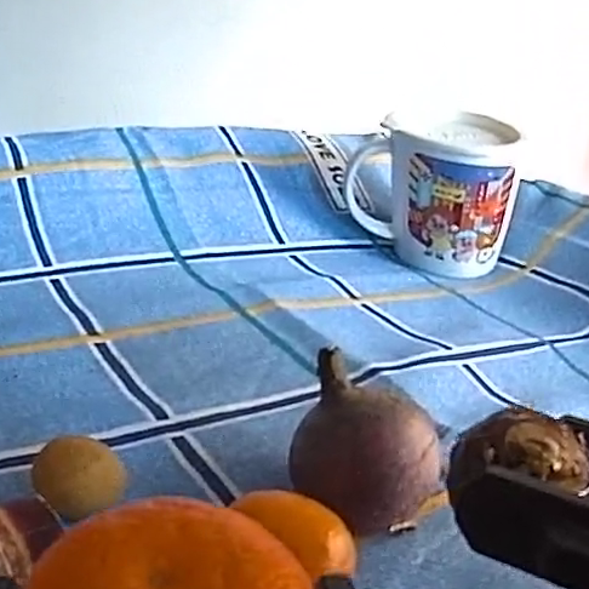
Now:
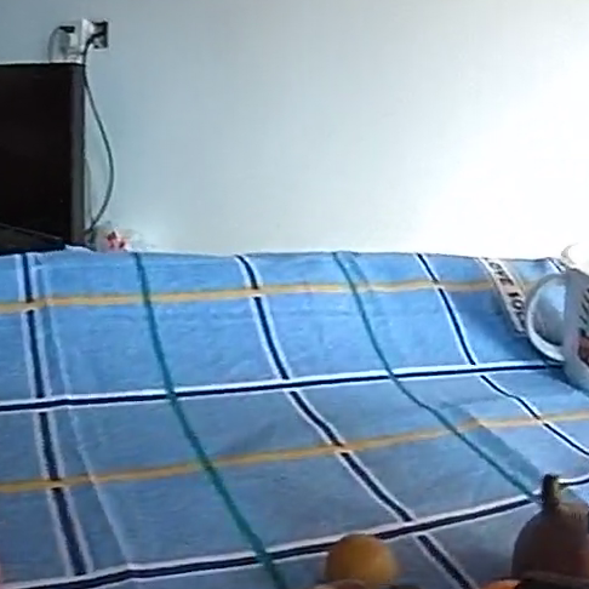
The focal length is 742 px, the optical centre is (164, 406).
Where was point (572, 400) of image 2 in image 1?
[402, 280]
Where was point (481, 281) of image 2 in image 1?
[296, 155]
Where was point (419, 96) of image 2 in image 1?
out of view
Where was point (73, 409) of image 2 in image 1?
out of view
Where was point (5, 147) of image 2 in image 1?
out of view
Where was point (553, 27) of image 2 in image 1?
out of view
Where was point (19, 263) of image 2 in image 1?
out of view
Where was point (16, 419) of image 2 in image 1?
out of view
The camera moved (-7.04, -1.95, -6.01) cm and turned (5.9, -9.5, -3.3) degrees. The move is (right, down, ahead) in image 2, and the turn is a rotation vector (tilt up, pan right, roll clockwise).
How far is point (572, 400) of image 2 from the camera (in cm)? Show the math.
Same point in image 1: (402, 280)
Lens distortion: too large to triangulate
Depth by eye ≈ 47.6 cm
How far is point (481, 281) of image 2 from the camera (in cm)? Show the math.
Same point in image 1: (296, 155)
Lens distortion: too large to triangulate
Depth by eye ≈ 56.0 cm
